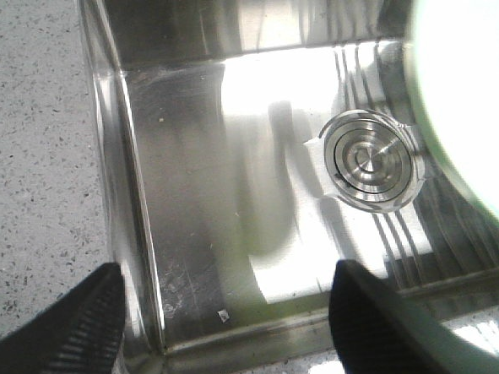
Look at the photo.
Lateral shift needed to align the end effector with the drain at pixel (370, 164)? -> 18.1 cm right
Advance the TCP 27 cm along its approach direction: would it remain short of the drain at pixel (370, 164)? True or false? -> True
